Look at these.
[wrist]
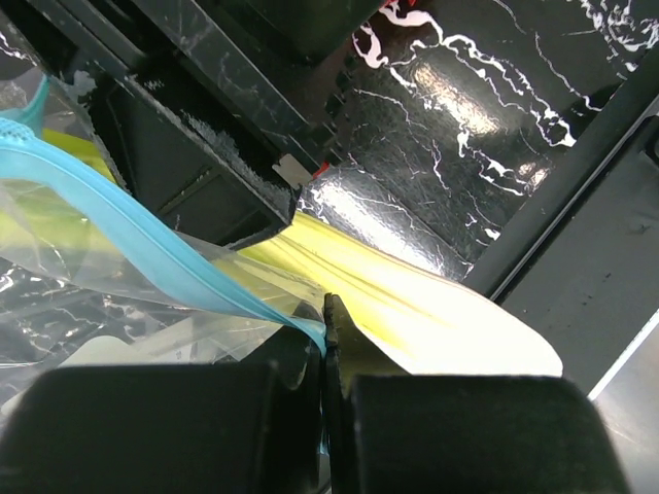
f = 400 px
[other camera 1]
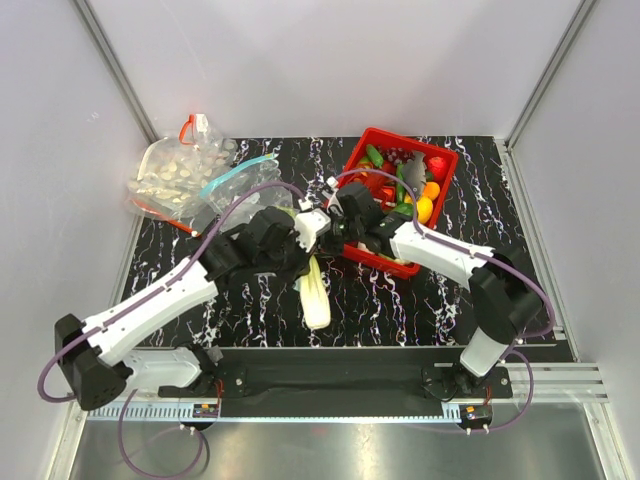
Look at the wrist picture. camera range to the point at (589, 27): 0.342 m
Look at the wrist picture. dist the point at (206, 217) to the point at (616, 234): 0.369 m
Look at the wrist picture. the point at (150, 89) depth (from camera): 0.093 m
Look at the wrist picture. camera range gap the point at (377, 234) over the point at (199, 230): 0.200 m
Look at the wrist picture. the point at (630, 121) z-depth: 0.354 m
